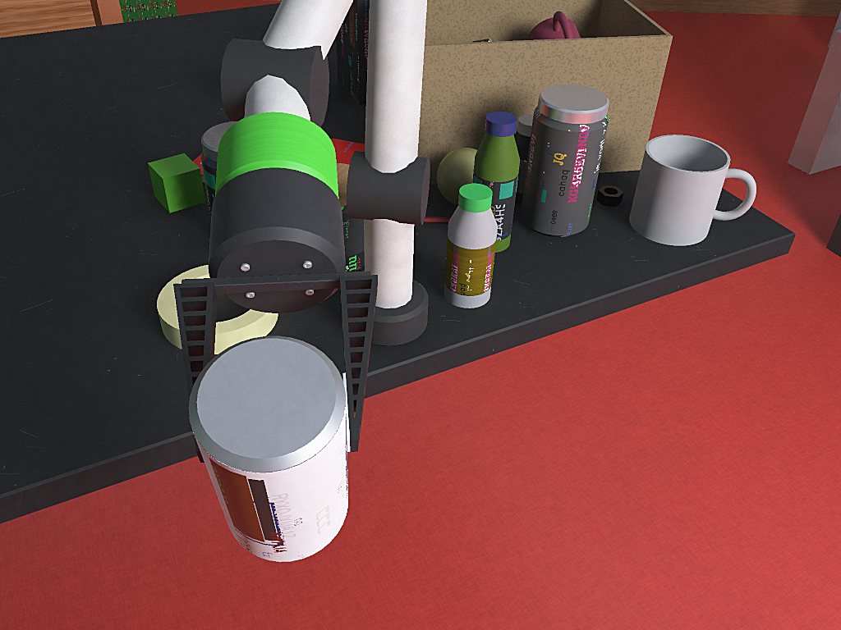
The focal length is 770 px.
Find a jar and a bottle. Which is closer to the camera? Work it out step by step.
Jar: at (564, 159), depth ≈ 79.2 cm
Bottle: at (471, 248), depth ≈ 71.1 cm
Comparison: 71.1 < 79.2
Closer to the camera: bottle
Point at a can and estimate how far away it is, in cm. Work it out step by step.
Location: (274, 445)
Edges: (200, 450), (346, 447)
Apparent span = √((346 − 200)² + (450 − 447)²) = 146 px
Real span ≈ 6.4 cm
Depth = focal length × real span ÷ apparent span = 770 × 6.4 ÷ 146 = 33.8 cm
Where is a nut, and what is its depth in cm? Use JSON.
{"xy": [609, 196], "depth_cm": 90.5}
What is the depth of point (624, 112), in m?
0.930
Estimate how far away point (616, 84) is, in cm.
90.5
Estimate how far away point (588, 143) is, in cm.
78.3
